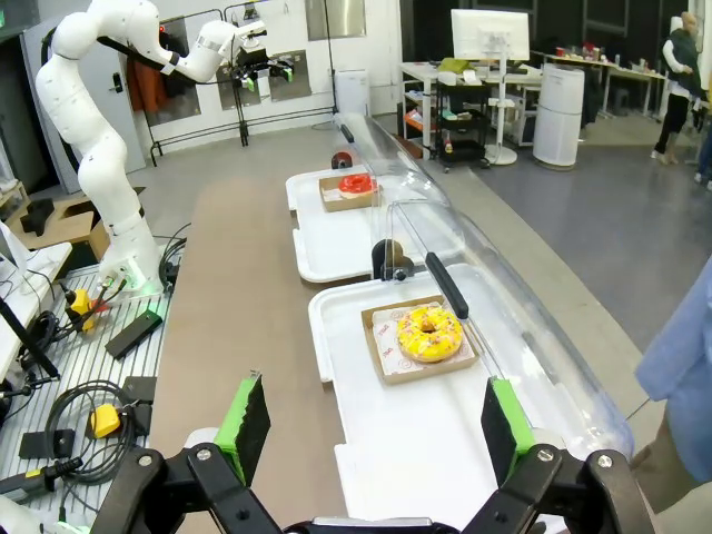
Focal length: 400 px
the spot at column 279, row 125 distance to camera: 13 feet
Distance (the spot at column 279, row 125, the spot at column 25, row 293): 12 feet
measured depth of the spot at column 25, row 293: 3 feet
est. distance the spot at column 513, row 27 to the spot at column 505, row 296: 8 feet
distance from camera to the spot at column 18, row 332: 2 feet
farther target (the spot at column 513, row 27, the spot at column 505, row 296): the spot at column 513, row 27
